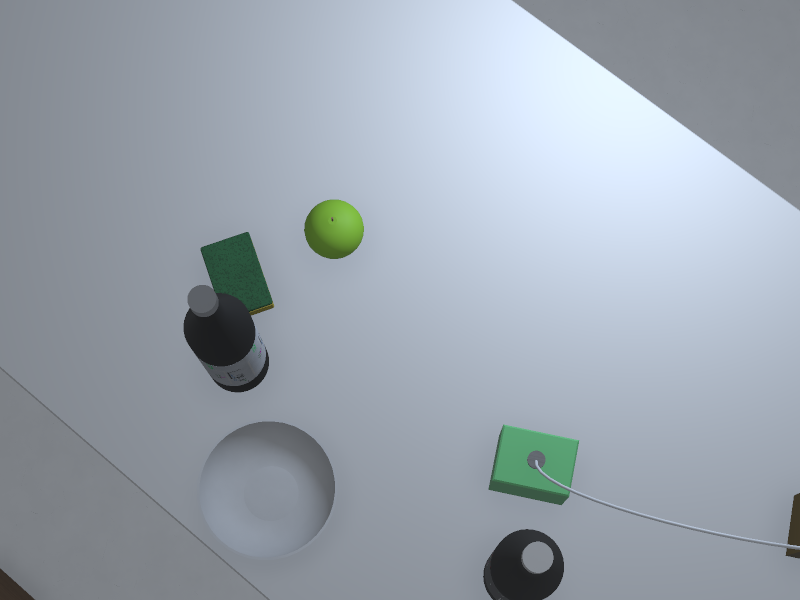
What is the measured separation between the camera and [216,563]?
2.357m

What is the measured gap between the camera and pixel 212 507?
1592 millimetres

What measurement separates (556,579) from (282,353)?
0.468 m

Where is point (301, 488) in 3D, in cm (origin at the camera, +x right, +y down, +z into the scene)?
(-11.9, 22.8, 161.7)

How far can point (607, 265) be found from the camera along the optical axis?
1692 millimetres

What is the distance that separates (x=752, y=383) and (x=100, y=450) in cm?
80.4

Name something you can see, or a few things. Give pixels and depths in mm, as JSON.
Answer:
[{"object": "sponge", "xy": [238, 272], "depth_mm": 1667}]

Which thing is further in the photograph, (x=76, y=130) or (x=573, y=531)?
(x=76, y=130)

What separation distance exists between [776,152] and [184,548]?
132.5 centimetres

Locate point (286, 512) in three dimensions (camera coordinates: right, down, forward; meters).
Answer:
(-0.136, 0.255, 1.610)

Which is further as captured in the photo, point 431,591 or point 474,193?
point 474,193

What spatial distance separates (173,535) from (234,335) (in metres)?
1.014

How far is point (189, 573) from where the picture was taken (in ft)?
7.721

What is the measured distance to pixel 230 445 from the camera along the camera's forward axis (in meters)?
1.607

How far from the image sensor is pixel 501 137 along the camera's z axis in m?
1.738

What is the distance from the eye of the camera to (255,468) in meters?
1.624

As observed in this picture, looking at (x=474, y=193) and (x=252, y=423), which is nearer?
(x=252, y=423)

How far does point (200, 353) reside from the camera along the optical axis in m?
1.472
